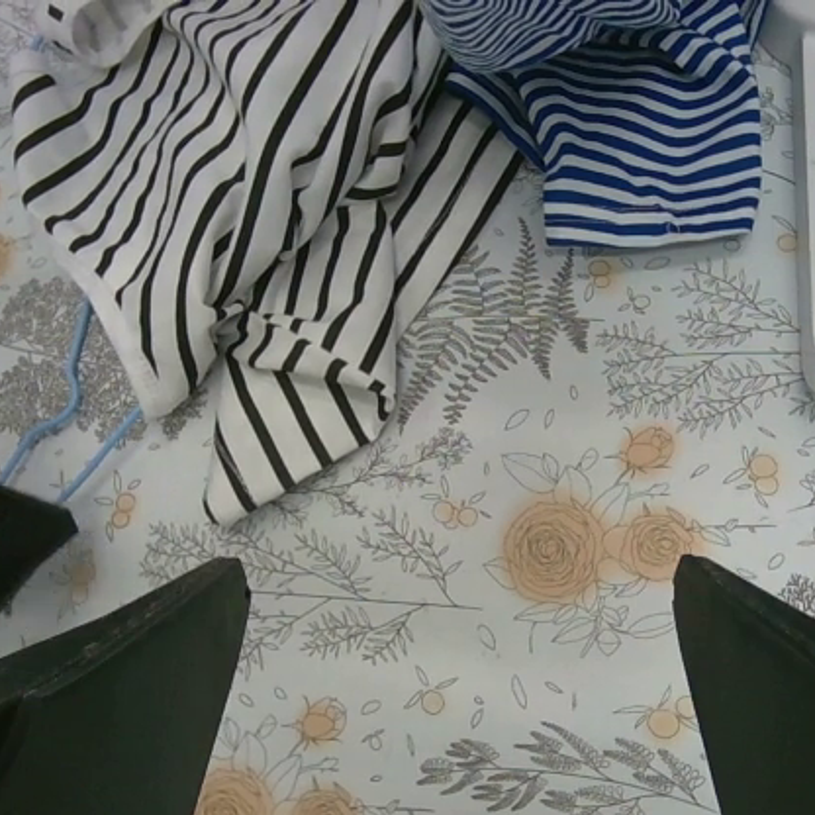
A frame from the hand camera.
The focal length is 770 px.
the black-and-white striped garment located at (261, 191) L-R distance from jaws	8.3 cm to the left
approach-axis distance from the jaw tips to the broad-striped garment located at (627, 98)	24.9 cm
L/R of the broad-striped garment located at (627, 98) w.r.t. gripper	right
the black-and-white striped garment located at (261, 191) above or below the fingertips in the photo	above
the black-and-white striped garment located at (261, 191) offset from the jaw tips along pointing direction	21.1 cm
